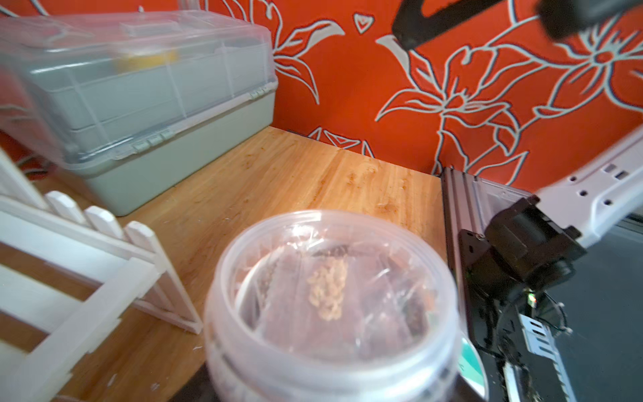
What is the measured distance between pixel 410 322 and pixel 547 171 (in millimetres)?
673

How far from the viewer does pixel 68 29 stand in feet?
1.013

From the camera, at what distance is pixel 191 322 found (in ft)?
0.847

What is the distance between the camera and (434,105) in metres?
0.520

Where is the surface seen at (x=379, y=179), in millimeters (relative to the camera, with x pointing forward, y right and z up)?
(522, 125, 34)

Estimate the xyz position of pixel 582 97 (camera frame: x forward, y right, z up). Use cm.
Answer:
(42.8, 49.0, 17.3)

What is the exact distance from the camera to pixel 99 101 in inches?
10.95

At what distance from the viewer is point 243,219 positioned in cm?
39.0

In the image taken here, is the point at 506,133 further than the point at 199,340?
Yes

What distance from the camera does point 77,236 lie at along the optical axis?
17.7 cm

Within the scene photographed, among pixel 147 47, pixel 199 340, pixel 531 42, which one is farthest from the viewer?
pixel 531 42

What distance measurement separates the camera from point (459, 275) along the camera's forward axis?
1.185ft

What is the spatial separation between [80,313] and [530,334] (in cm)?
48.6

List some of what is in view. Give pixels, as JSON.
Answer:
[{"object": "seed container", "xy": [330, 306]}]

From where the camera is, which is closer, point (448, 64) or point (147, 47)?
point (147, 47)

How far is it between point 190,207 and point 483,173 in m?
0.660

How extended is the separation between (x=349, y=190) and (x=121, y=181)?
1.245ft

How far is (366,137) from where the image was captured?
2.032ft
